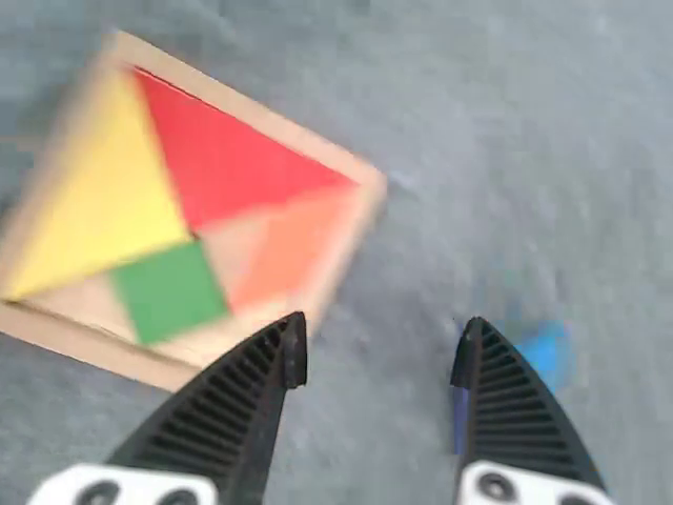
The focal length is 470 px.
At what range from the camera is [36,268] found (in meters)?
0.17

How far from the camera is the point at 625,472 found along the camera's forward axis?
10.02 inches

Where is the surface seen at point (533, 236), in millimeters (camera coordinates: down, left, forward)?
(-8, -91, 232)

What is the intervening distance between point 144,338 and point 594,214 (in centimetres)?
21.6

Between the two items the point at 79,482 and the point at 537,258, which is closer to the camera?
the point at 79,482

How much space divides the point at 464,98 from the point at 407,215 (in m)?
0.06

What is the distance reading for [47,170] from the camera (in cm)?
17.4

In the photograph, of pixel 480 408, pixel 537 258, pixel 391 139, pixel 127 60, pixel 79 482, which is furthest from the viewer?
pixel 537 258

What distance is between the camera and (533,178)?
230mm

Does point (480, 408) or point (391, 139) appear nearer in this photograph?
point (480, 408)

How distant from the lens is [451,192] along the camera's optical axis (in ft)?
0.72

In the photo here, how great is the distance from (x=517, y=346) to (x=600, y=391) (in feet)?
0.18

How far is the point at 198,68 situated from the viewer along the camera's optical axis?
192 mm

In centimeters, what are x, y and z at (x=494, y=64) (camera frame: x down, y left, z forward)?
(-8.7, -6.9, 22.1)

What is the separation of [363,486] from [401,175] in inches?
5.71

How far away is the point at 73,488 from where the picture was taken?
7.0cm

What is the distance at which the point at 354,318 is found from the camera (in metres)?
0.21

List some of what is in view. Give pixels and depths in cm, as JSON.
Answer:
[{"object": "blue triangle", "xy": [542, 348], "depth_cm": 23.4}]
